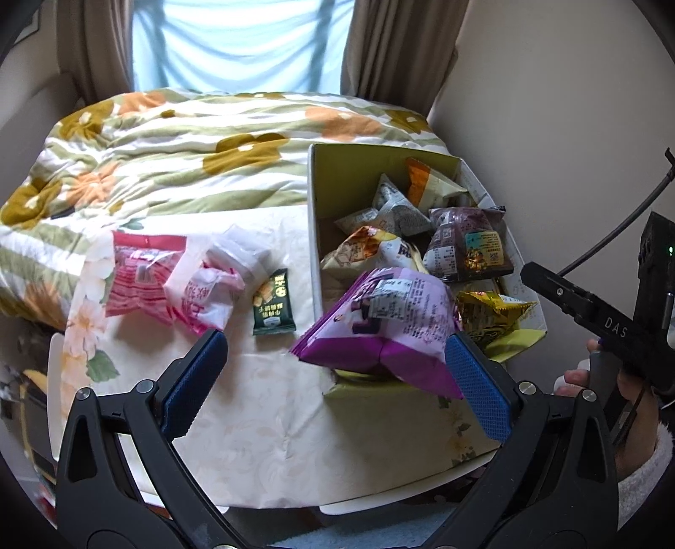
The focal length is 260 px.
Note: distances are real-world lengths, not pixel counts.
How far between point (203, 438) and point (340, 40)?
5.394 ft

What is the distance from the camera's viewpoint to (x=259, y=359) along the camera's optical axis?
11.31 inches

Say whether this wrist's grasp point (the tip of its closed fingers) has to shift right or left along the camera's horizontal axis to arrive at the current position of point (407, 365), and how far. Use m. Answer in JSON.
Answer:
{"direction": "right", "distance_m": 0.045}

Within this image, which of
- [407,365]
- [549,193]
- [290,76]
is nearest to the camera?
[407,365]

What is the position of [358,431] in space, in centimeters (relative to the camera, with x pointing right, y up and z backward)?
(2.4, -20.1, -25.4)

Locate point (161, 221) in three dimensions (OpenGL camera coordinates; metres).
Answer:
(-0.310, 0.066, -0.378)

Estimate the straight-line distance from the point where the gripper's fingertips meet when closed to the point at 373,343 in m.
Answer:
0.049

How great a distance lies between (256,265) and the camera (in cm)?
32.4

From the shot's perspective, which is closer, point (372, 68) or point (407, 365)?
point (407, 365)

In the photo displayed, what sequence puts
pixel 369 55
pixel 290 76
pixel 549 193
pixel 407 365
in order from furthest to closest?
pixel 290 76 > pixel 369 55 > pixel 549 193 > pixel 407 365

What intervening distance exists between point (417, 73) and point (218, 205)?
49.39 inches

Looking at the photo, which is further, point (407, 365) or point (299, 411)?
point (299, 411)

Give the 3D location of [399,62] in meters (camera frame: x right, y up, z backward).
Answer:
(0.330, 1.060, -1.084)

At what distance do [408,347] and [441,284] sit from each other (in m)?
0.057

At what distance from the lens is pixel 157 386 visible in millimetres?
64

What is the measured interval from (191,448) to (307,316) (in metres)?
0.230

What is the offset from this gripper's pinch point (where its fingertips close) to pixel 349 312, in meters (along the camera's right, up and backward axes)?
(0.007, -0.001, -0.040)

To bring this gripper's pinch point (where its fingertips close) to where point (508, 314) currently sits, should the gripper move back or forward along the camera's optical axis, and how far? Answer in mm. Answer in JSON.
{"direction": "forward", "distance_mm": 70}

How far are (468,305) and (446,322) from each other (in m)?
0.088

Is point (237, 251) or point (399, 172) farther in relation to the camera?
point (399, 172)

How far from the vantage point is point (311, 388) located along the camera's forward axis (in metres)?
0.279

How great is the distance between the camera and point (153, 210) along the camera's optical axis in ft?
1.961

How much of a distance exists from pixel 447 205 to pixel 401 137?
0.698 meters

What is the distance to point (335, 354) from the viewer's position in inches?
6.40

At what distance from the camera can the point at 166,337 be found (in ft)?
0.900

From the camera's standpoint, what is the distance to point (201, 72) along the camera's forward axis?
103.5 centimetres

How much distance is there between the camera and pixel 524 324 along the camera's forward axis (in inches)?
9.81
